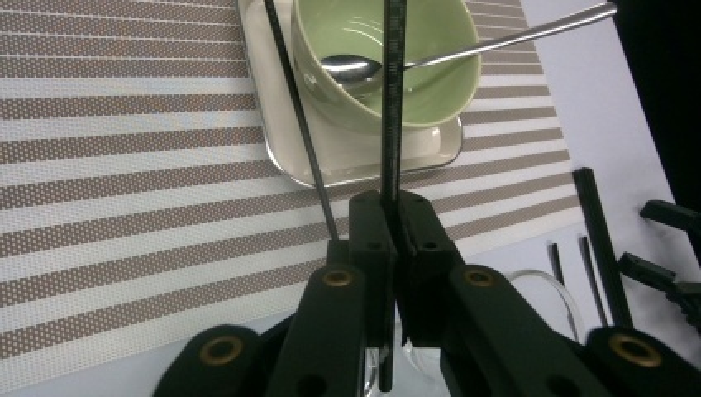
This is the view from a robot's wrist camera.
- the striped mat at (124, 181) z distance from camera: 19 cm
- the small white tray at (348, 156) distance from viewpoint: 25 cm
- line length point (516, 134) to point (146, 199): 30 cm
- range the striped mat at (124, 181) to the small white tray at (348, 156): 13 cm
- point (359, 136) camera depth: 25 cm
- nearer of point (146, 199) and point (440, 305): point (440, 305)
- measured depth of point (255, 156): 23 cm
